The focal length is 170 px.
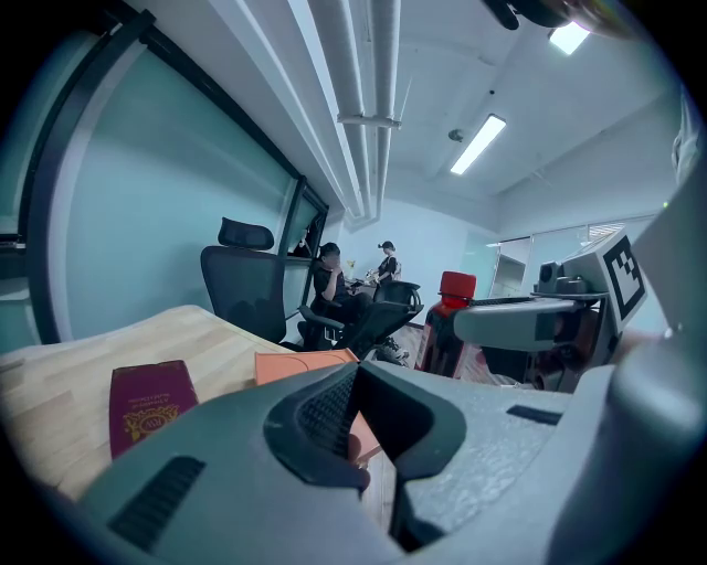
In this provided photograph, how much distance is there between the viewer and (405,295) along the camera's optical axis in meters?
0.91

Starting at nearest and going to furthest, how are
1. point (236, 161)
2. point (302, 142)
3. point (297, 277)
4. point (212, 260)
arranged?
point (212, 260) → point (236, 161) → point (302, 142) → point (297, 277)

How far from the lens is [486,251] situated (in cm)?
302.9

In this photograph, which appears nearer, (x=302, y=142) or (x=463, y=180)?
(x=302, y=142)

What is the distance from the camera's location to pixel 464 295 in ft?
0.39

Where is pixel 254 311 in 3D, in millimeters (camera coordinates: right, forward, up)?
(-549, 834, -164)

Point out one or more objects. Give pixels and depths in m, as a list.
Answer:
- bottle (447,323): 0.117 m
- orange box (297,363): 0.343 m

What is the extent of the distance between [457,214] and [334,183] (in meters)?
2.77

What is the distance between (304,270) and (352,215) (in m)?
1.54

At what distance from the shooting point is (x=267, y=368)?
296mm

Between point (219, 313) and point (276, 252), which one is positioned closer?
point (219, 313)

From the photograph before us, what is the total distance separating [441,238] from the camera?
122.95 inches

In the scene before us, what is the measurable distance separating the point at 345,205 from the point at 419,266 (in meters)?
1.86

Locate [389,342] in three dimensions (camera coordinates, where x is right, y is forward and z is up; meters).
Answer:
(0.268, 1.226, -0.466)

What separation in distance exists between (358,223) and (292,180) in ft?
6.36

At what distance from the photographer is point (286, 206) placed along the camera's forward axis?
151.8 centimetres

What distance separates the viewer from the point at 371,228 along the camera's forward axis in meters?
3.25

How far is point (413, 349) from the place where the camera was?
7.785ft
